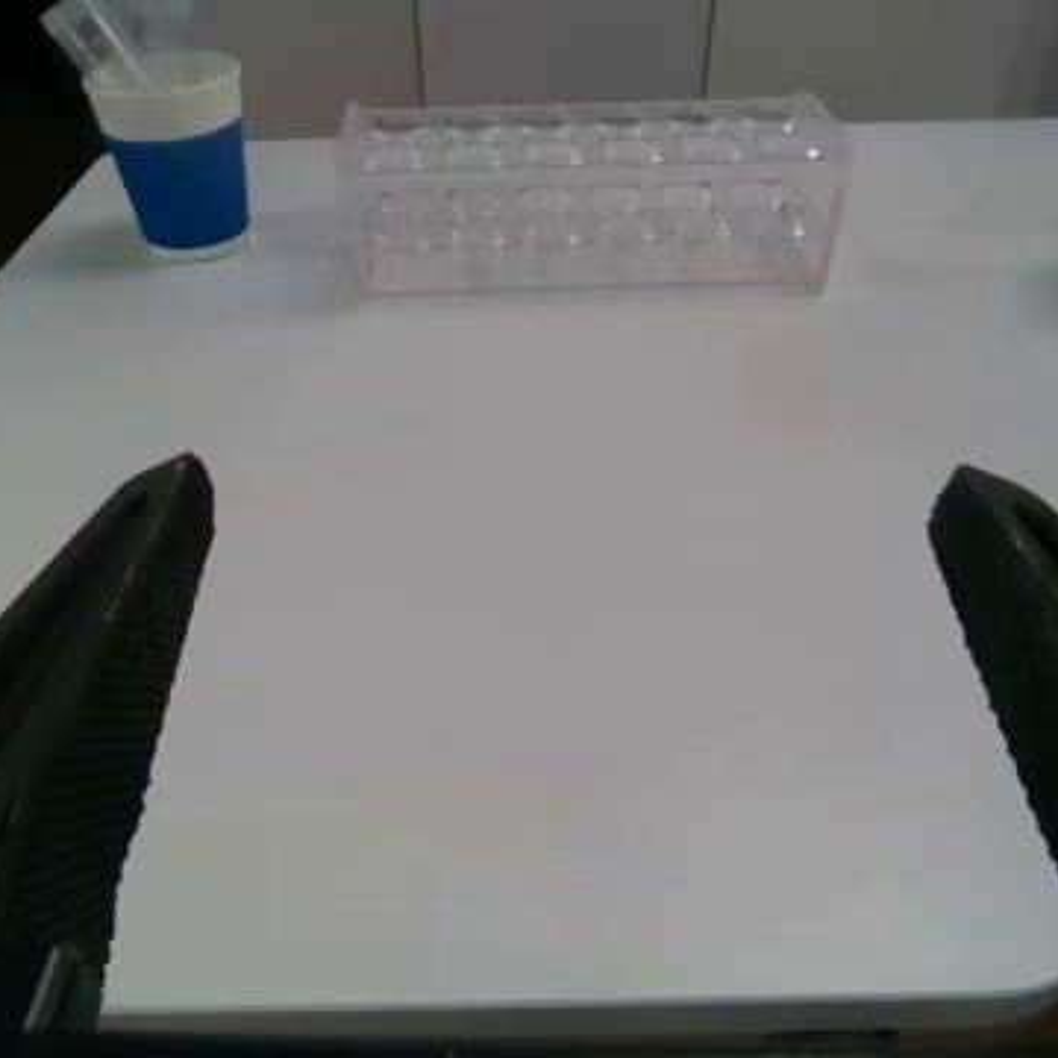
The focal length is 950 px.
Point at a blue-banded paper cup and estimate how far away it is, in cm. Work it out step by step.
Location: (168, 121)
Edge pixels: (114, 160), (243, 152)
Span in the image = √((243 - 114)² + (160 - 152)²) = 129 px
Real span ≈ 6.4 cm
Distance from the camera = focal length × real span / span in the image = 950 × 6.4 / 129 = 47.1 cm
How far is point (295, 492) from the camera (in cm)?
36.0
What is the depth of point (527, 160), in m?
0.45
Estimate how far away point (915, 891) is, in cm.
23.2
